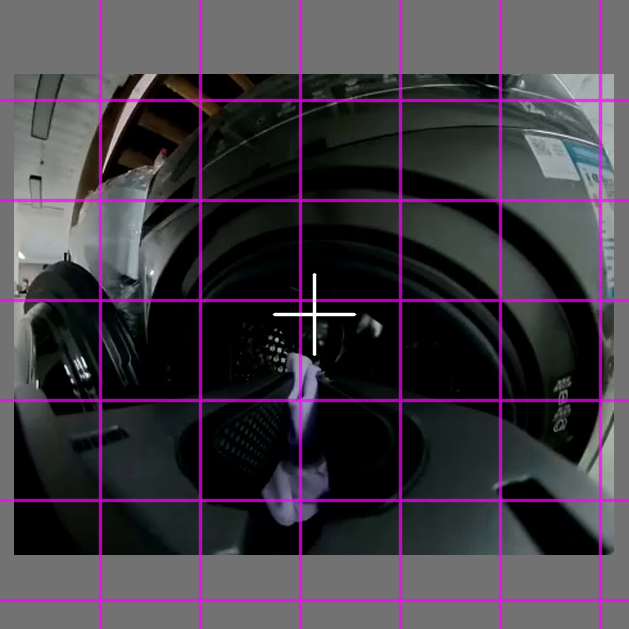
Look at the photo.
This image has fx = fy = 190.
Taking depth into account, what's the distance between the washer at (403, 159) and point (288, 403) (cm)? 15.4
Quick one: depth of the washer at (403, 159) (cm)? 8.5
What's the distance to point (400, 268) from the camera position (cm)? 11.1
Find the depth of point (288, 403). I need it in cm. 10.6
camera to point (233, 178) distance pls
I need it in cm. 13.1
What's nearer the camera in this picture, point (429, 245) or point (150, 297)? point (429, 245)
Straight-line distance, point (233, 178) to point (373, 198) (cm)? 11.7
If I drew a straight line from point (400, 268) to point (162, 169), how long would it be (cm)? 35.9
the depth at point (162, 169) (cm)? 20.1
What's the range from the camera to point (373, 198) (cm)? 10.3
